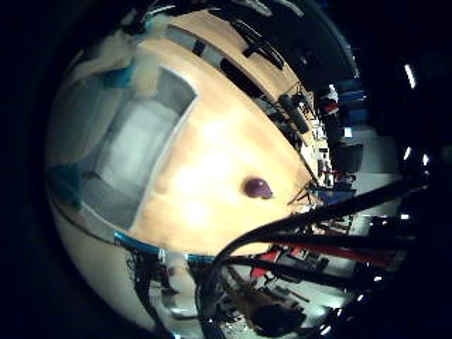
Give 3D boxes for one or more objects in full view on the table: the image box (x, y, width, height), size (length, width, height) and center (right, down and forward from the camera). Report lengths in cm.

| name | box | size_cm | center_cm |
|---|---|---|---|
| purple onion | [244, 178, 29, 21] | [14.1, 8.2, 7.7] | [14.7, 8.8, 46.5] |

